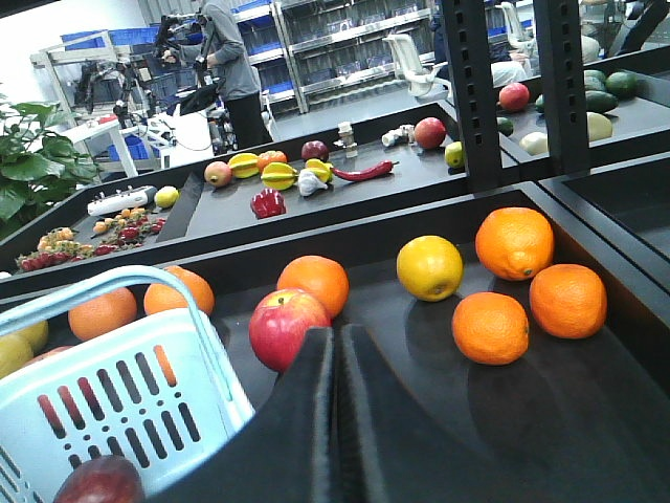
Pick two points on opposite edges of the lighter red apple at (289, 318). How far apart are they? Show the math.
Real span: about 8.9 cm
Opposite edges: (255, 352), (312, 296)
Apparent span = sqrt((312 - 255)^2 + (352 - 296)^2) = 80 px
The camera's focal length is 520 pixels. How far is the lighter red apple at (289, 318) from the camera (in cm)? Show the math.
Depth = focal length * real span / apparent span = 520 * 8.9 / 80 = 57.9 cm
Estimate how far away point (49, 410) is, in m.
0.457
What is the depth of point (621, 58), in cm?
142.3
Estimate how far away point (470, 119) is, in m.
0.781
